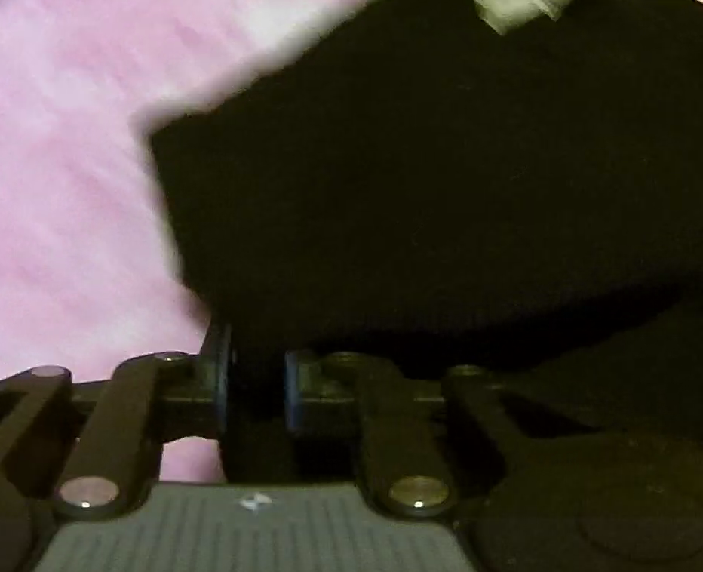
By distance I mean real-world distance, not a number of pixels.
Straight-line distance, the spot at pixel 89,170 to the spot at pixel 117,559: 21.5 centimetres.
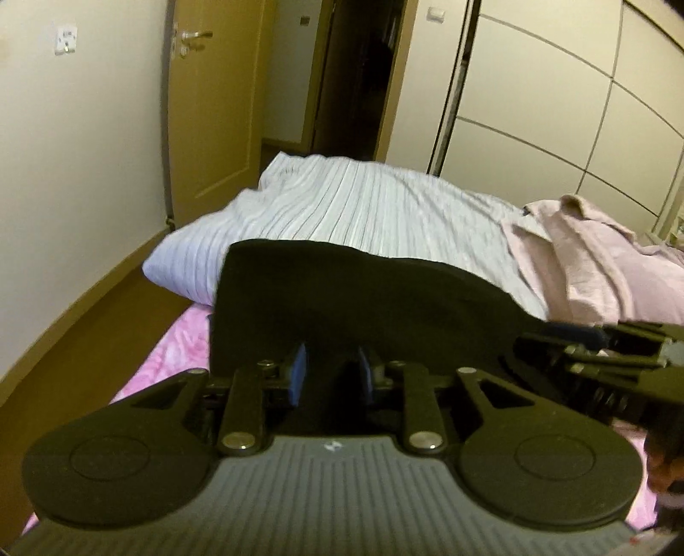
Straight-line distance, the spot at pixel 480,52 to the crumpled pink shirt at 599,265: 152.8 centimetres.
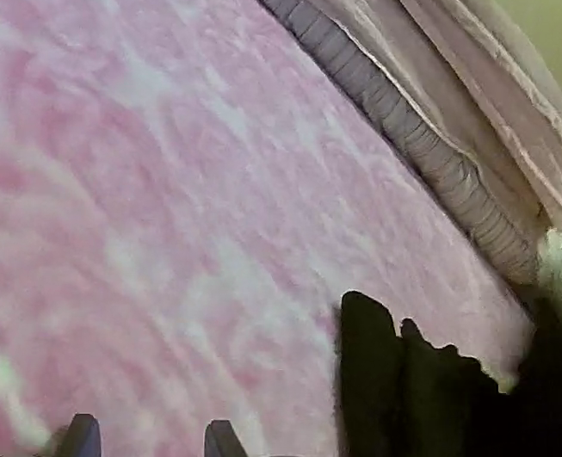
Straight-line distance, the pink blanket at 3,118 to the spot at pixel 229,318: 11.7 centimetres.
